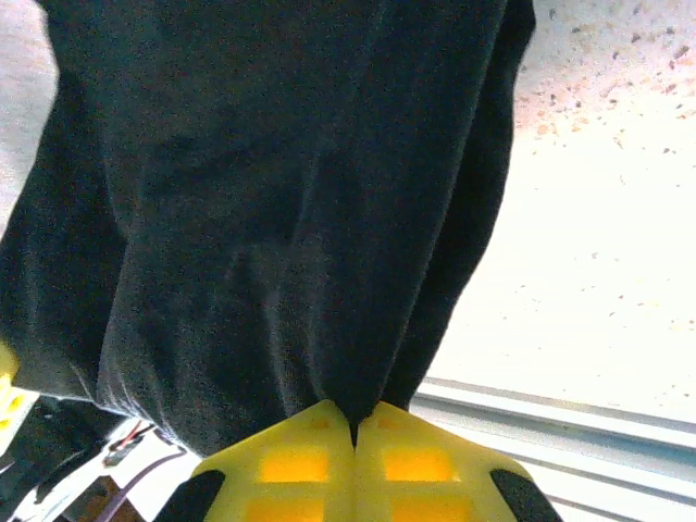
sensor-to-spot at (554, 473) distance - 23.4 centimetres.
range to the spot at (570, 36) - 13.1 centimetres.
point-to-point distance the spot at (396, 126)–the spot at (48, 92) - 26.0 centimetres.
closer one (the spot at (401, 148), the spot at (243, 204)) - The spot at (401, 148).
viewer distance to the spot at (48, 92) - 27.1 centimetres.
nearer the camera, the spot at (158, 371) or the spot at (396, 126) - The spot at (396, 126).
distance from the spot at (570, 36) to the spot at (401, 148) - 6.4 centimetres.
